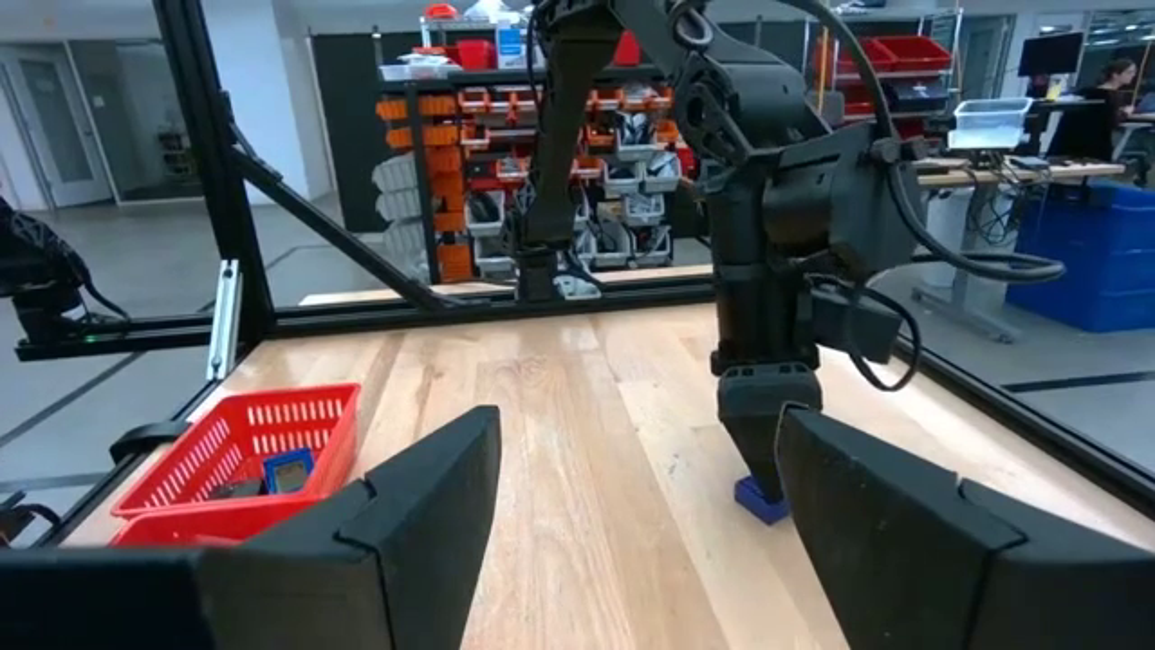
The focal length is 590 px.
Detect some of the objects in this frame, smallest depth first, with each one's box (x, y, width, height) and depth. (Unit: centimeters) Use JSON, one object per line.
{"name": "black plastic part", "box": [716, 363, 107, 141], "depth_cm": 34.7}
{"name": "blue electronic device", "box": [263, 448, 51, 47], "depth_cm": 43.6}
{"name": "red plastic basket", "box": [112, 385, 247, 133], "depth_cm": 46.2}
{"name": "black plastic part", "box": [108, 421, 81, 43], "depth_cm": 51.0}
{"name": "red storage bin", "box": [457, 40, 39, 30], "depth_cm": 243.4}
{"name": "clear plastic container", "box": [947, 98, 85, 52], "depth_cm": 243.8}
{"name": "orange storage bin", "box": [375, 99, 33, 22], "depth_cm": 245.5}
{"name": "orange storage bin", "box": [426, 148, 36, 27], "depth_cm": 252.2}
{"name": "blue plastic bin", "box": [1007, 182, 148, 150], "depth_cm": 258.9}
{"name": "orange storage bin", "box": [435, 211, 31, 22], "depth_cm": 263.6}
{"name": "orange storage bin", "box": [437, 244, 36, 38], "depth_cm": 269.0}
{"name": "computer monitor", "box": [1018, 32, 67, 46], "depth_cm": 405.0}
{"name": "red storage bin", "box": [877, 36, 74, 36], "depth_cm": 456.3}

